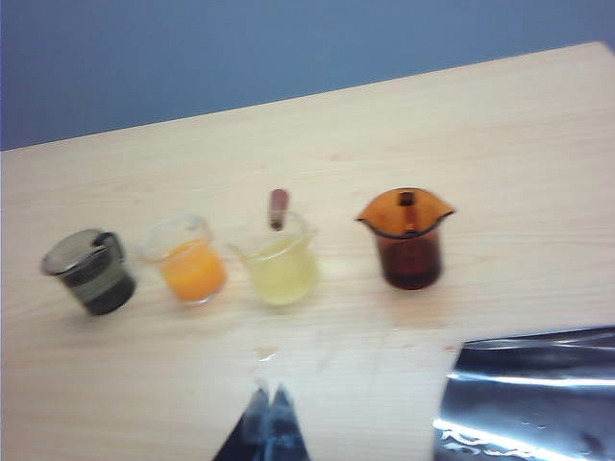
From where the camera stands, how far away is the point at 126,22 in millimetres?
646

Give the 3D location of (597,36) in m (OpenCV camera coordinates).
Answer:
(0.381, -0.258, 0.585)

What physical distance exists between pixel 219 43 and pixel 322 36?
0.504 feet

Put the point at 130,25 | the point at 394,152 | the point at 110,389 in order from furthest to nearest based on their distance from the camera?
1. the point at 130,25
2. the point at 394,152
3. the point at 110,389

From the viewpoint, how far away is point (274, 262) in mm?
349

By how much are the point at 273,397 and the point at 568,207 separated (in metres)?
0.287

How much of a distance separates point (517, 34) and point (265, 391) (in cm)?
56.8

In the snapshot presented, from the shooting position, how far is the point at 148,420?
1.034ft

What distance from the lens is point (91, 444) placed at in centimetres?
31.1

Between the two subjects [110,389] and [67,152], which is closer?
[110,389]

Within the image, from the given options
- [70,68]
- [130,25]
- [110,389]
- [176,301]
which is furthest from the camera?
[70,68]

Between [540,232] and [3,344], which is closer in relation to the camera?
[540,232]

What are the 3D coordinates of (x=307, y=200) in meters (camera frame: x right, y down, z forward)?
(-0.007, -0.031, 0.474)

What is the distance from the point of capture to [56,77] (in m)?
0.717

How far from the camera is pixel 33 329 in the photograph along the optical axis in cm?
42.0

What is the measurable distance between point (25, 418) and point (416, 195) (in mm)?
354

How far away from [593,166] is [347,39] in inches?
14.64

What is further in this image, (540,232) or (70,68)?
(70,68)

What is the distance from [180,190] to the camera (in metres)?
0.555

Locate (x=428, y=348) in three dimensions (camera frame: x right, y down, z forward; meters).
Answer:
(0.080, 0.083, 0.304)

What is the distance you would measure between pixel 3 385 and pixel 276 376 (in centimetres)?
24.7

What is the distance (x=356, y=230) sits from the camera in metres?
0.417

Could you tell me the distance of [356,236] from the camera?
16.15 inches
